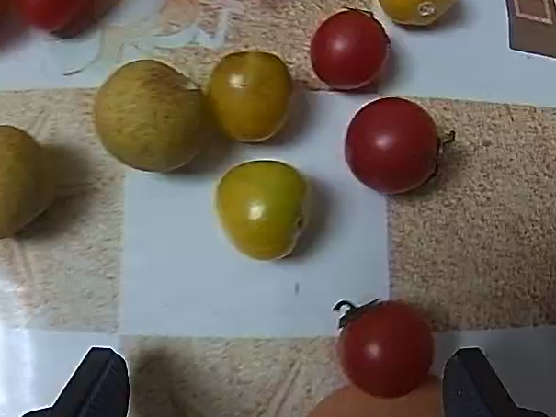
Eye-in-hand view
<question>how wide is the red cherry tomato at (348,47), more than 0.008 metres? Reply YES or NO.</question>
<answer>YES</answer>
<question>Please tell me the depth of the red cherry tomato at (348,47) as seen from the camera.</question>
<answer>around 0.135 metres</answer>
